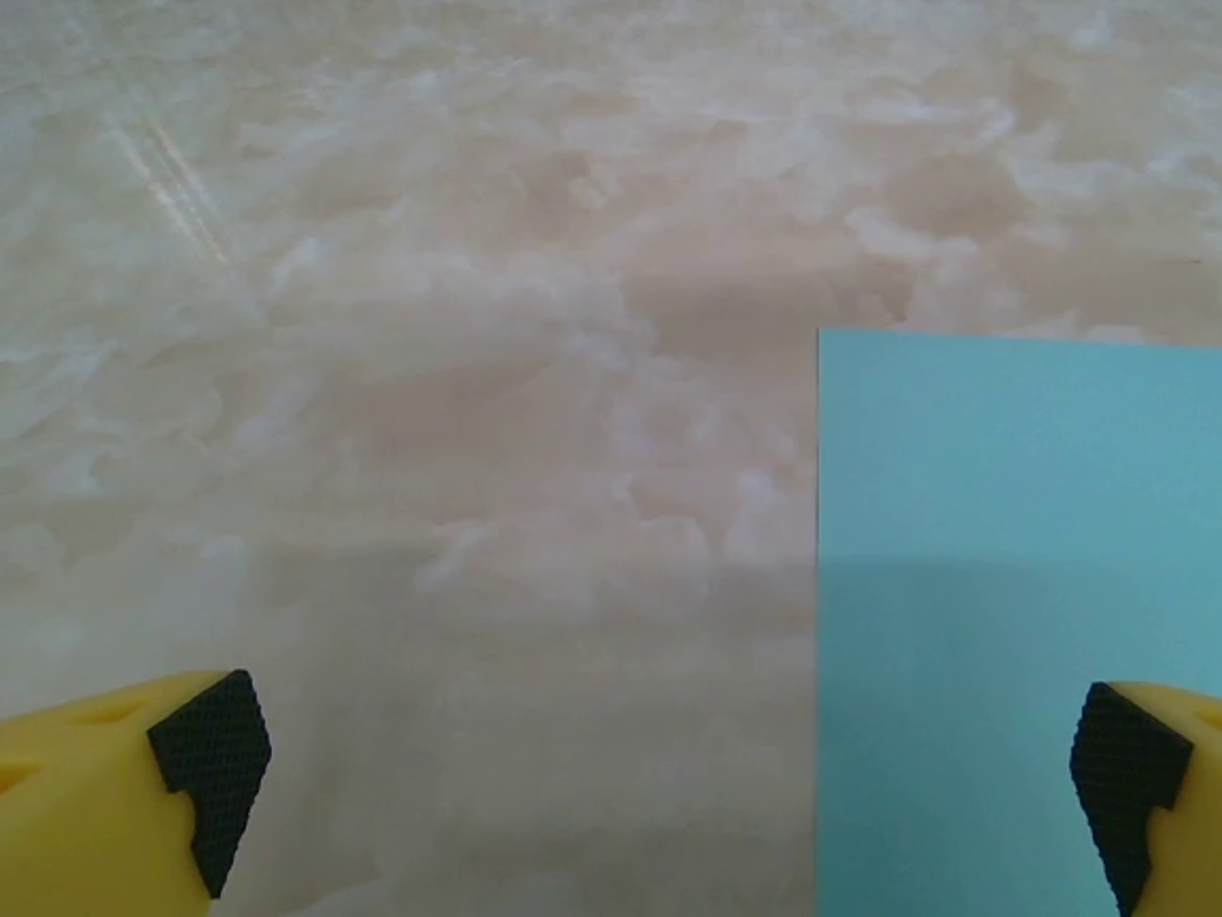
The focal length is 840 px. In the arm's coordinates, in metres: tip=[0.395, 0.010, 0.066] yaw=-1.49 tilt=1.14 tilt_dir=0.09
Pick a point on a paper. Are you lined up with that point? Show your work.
Paper: pixel (1053, 518)
Where the gripper would land if it went straight down: (674, 833)
Error right in the image ≈ 0.076 m
Error up in the image ≈ 0.057 m
Image right, in the arm's axes = (cos(yaw), sin(yaw)) = (cos(-1.49), sin(-1.49)) = (0.081, -0.997)
Image up, in the arm's axes = (-sin(yaw), cos(yaw)) = (0.997, 0.081)
Move = error right × image right + error up × image up = 0.076 × (0.081, -0.997) + 0.057 × (0.997, 0.081) = (0.063, -0.071) m
Goal = tip + move = (0.395, 0.010) + (0.063, -0.071) = (0.458, -0.061) m
Distance to move = √(0.063² + (-0.071)²) = 0.095 m
Lined up (within 0.02 m)? 0.095 ≥ 0.02, so no
